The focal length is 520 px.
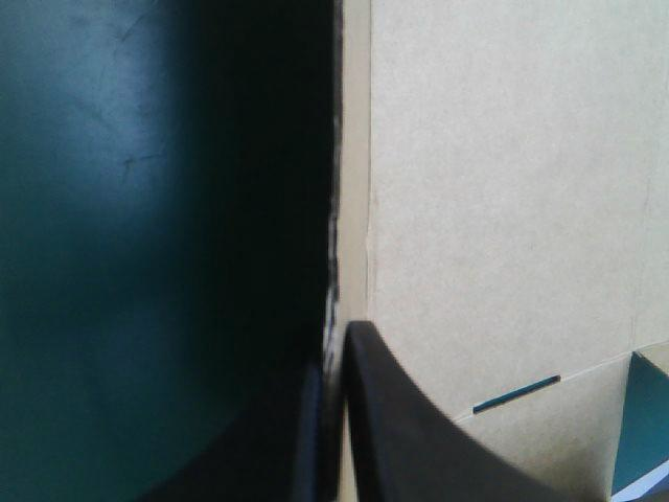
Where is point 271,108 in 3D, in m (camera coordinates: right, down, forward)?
(-0.018, -0.037, 0.162)

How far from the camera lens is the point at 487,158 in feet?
0.69

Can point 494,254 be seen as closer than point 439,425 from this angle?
No

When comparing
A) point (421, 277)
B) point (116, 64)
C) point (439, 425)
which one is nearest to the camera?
point (439, 425)

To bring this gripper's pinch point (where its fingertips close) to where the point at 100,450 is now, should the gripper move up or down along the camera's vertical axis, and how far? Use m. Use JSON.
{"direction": "down", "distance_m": 0.037}

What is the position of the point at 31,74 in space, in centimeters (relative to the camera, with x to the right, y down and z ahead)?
(-7.5, -3.8, 13.2)

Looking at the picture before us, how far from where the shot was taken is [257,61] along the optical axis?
0.16 metres

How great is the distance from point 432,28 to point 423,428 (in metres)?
0.15

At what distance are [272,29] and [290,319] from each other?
94 millimetres

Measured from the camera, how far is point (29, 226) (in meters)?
0.14

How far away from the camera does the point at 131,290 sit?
6.06 inches

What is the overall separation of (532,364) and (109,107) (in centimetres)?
21.8

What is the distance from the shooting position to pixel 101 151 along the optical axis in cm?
14.3

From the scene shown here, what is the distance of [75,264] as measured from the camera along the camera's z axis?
0.476ft

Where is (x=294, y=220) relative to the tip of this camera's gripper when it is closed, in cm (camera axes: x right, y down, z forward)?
(-1.4, -3.3, 5.2)

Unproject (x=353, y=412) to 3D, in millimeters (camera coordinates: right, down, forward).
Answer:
(4, 34, 94)

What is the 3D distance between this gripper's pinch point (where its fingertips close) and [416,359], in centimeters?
10.3

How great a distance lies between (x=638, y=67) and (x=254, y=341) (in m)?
0.21

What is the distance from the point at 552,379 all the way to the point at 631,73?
0.15 meters

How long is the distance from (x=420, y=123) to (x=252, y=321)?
0.305ft

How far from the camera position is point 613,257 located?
265mm

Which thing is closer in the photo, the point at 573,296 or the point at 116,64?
the point at 116,64

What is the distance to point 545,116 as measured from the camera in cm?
22.1

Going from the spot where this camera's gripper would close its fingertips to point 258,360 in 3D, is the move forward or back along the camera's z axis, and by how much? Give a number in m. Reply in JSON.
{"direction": "forward", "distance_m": 0.058}

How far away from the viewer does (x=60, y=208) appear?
14.1cm

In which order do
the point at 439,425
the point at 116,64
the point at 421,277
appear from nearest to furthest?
the point at 439,425
the point at 116,64
the point at 421,277
